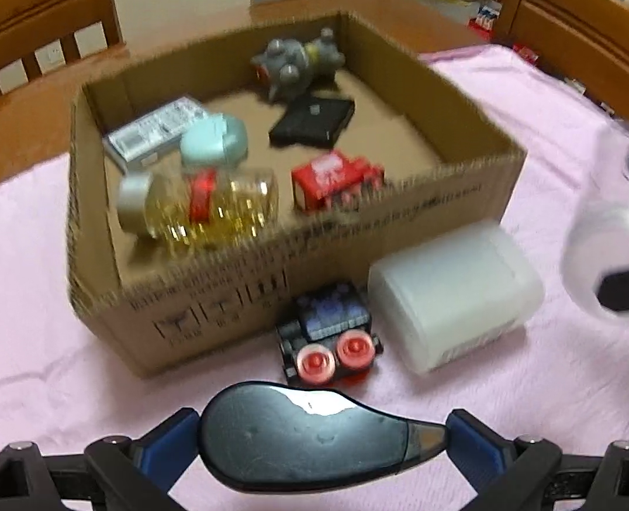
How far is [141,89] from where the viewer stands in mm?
345

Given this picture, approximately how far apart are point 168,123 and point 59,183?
0.367 ft

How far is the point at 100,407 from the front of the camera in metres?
0.218

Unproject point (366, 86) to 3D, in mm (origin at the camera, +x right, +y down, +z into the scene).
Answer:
(47, -159, 384)

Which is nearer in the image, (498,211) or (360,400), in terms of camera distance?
(360,400)

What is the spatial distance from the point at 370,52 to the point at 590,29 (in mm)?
370

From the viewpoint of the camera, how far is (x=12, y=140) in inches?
15.58

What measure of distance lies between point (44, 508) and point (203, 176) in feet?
0.668

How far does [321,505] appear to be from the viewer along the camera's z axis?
0.618 feet

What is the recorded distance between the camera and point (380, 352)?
0.721 feet

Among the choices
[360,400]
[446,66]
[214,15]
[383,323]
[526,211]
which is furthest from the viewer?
[214,15]

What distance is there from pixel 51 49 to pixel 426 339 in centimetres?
173.2

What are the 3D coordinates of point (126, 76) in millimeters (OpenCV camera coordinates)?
(-160, -159, 329)

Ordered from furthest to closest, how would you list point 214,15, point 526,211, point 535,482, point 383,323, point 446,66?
point 214,15
point 446,66
point 526,211
point 383,323
point 535,482

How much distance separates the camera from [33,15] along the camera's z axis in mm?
584

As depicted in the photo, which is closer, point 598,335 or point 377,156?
point 598,335

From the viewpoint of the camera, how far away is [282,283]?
0.716ft

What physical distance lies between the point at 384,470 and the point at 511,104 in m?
0.392

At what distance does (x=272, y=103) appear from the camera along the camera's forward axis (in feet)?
1.216

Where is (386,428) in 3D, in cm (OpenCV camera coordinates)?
(2.3, 5.5, 13.1)

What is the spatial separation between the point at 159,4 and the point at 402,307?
6.855ft

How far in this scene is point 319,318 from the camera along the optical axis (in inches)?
8.74

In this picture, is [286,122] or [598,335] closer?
[598,335]
